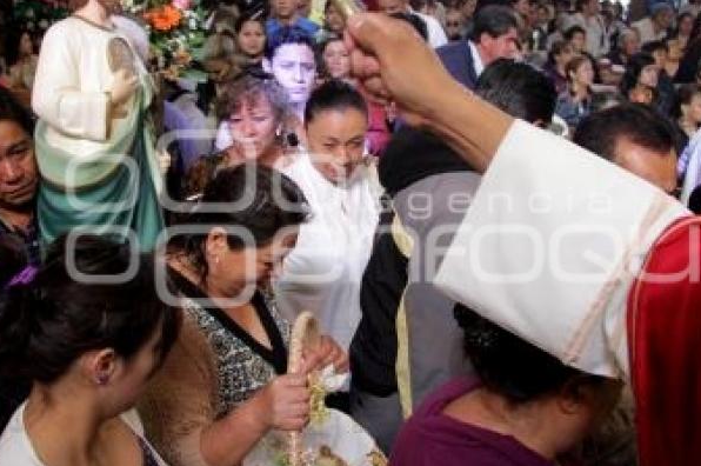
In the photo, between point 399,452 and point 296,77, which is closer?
point 399,452

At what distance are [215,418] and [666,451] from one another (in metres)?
1.03

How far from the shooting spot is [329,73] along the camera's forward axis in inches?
186

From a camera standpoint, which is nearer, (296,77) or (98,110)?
(98,110)

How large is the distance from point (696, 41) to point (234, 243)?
681cm

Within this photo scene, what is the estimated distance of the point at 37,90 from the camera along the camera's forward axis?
3.38 meters

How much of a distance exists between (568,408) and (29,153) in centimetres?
181

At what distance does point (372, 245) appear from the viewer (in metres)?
3.08

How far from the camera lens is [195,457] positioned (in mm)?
1814

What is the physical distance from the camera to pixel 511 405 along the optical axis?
4.34 ft

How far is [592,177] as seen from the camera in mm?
1128

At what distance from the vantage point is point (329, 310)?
3.02m

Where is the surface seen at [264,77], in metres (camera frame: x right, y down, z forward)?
(-0.43, -0.77, 4.72)

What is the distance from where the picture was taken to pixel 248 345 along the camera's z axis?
1972 millimetres

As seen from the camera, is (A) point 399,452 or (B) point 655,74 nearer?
(A) point 399,452

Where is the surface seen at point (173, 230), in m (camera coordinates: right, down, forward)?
(-0.39, -0.01, 2.12)

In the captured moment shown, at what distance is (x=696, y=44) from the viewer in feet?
25.4

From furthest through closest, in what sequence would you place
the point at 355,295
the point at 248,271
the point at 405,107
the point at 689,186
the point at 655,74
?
the point at 655,74 → the point at 689,186 → the point at 355,295 → the point at 248,271 → the point at 405,107

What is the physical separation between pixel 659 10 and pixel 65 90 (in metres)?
7.84

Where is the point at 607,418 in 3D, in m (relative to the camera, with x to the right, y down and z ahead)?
(0.43, 0.31, 1.56)

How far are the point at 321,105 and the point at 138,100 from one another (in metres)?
0.86

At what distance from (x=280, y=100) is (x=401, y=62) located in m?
2.67

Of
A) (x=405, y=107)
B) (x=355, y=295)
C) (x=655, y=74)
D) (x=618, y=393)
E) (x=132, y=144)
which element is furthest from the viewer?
(x=655, y=74)
